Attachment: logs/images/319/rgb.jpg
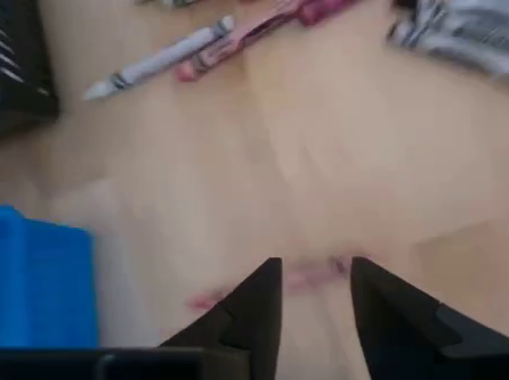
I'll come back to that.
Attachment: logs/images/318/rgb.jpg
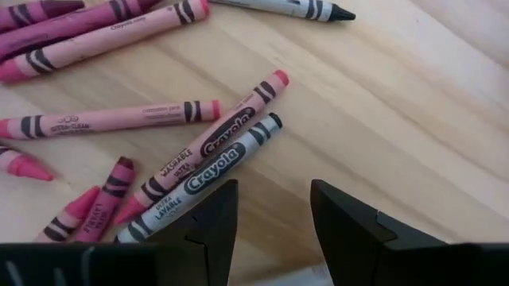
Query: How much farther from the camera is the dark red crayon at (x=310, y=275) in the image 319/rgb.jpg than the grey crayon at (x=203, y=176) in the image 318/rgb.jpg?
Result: 7.2 cm
